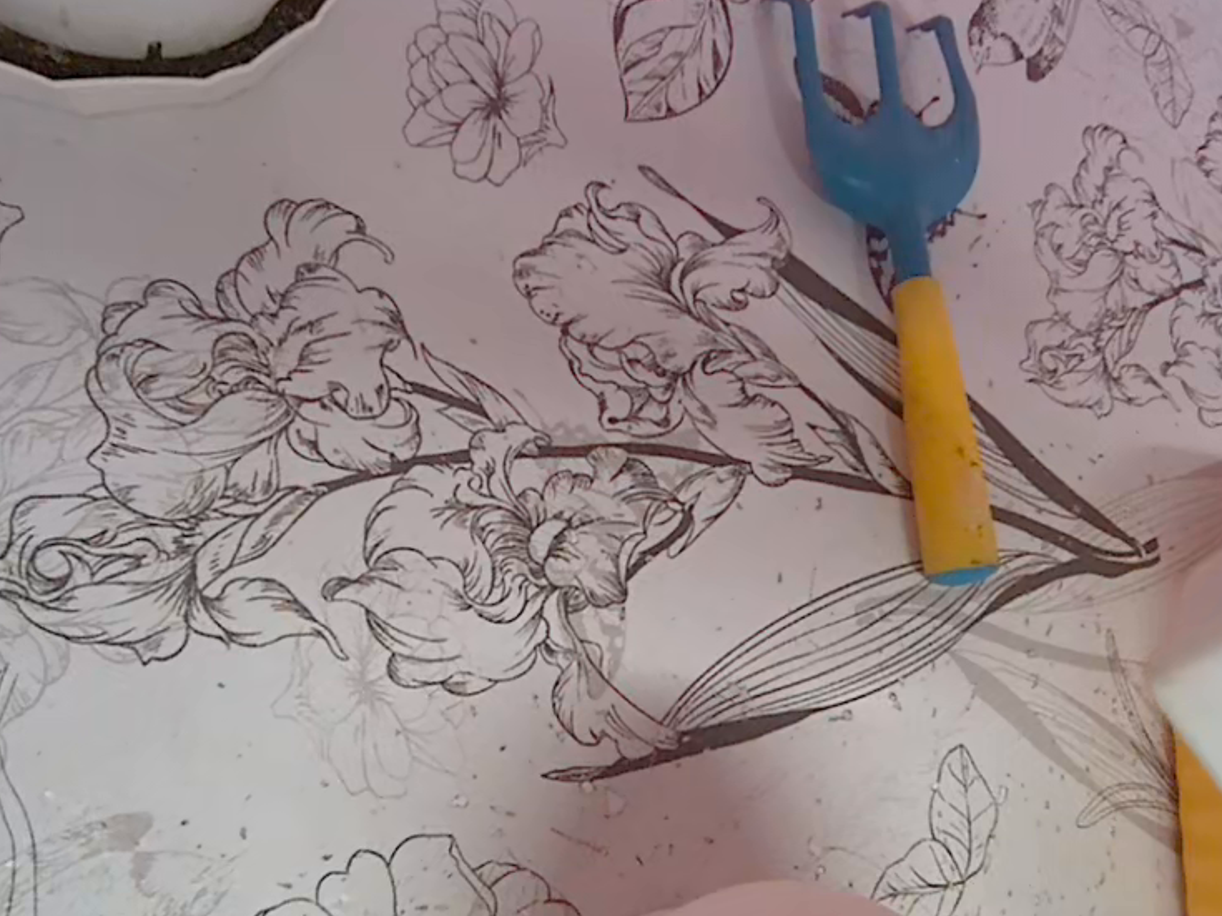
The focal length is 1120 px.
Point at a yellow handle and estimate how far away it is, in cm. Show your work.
Position in the image: (946, 459)
Edge pixels: (922, 276), (963, 581)
Size in pixels = √((963 - 922)² + (581 - 276)²) = 308 px
Physical size ≈ 10.3 cm
Distance = focal length · physical size / size in pixels = 1120 · 10.3 / 308 = 37.5 cm
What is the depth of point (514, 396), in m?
0.349
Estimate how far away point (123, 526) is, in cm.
29.6
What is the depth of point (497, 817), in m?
0.320
